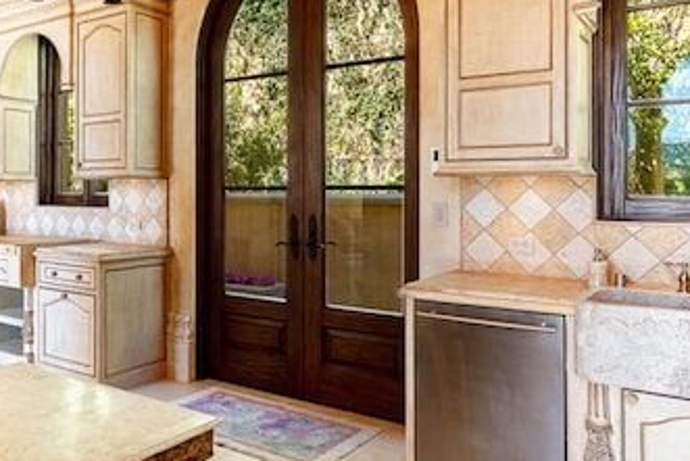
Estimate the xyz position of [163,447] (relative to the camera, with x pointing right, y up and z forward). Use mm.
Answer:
(-584, -686, 1998)

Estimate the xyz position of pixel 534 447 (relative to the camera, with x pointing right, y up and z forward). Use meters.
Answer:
(0.70, -0.81, 2.54)

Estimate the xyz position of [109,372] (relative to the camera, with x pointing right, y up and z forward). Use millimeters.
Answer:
(-1486, -884, 3864)

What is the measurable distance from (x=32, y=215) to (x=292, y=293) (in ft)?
8.46

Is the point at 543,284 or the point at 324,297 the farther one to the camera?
the point at 324,297

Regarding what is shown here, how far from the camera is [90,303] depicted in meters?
3.84

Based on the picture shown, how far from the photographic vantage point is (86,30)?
4108 millimetres

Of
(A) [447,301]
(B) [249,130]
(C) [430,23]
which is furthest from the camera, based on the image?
(B) [249,130]

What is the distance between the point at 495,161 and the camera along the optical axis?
9.28 feet

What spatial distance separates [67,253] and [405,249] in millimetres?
2160

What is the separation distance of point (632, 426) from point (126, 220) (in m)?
3.45

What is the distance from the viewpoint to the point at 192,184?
414 cm

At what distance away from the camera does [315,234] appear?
150 inches

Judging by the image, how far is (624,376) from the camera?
7.64ft

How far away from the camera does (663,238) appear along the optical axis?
2822 mm

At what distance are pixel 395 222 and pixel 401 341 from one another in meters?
0.66

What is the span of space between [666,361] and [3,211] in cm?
501

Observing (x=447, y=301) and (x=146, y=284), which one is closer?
(x=447, y=301)

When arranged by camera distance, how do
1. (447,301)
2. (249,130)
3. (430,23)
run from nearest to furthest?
(447,301) < (430,23) < (249,130)

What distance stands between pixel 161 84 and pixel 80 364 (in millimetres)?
1940

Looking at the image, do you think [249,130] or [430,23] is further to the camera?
[249,130]

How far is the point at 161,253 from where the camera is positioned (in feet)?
13.8

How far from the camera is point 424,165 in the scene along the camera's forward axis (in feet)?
11.1
